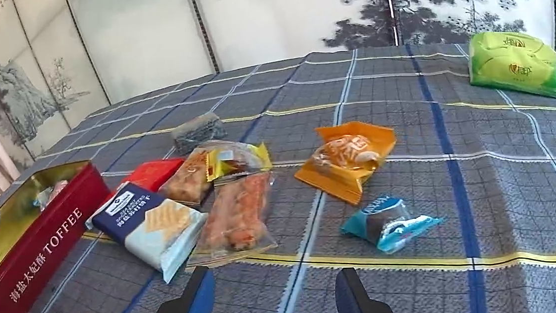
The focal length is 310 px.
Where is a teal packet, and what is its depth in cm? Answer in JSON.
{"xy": [386, 224], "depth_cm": 15.5}
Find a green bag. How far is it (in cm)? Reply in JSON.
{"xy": [505, 60], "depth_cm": 26.5}
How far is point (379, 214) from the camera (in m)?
0.162
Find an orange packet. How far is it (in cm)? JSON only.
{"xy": [353, 150], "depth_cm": 21.2}
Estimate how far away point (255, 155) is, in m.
0.273
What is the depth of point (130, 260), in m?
0.228
